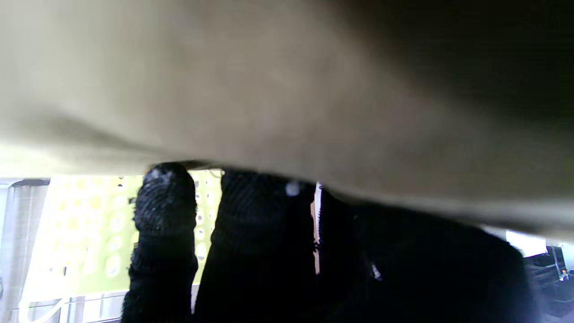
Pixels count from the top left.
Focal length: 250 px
Question: Estimate how far from the lens point [78, 212] is. [cm] No need to be exact.
Answer: 22 cm

Question: Tell me the distance from the viewpoint to point [208, 207]. [cm] No need to be exact.
Answer: 26 cm

Question: Estimate the distance that separates the basket seen at [90, 224] and point [36, 204]. [cm] No need to be exact.
Answer: 30 cm

Question: How far does the camera sit from the basket seen at [90, 224]? [cm] No need to be exact.
Answer: 22 cm

Question: What is the distance between point [63, 229] and point [29, 237], measured point to point? [cm] No need to be exact.
Answer: 28 cm

Question: What's the straight distance from point [208, 207] over to point [22, 212]? [cm] No need to be exact.
Answer: 37 cm

Question: How far from point [78, 212] is point [98, 197]? [cm] No need to be exact.
Answer: 2 cm

Question: Is point [29, 237] nearer to the camera than point [63, 229], or the other way round?
Answer: point [63, 229]

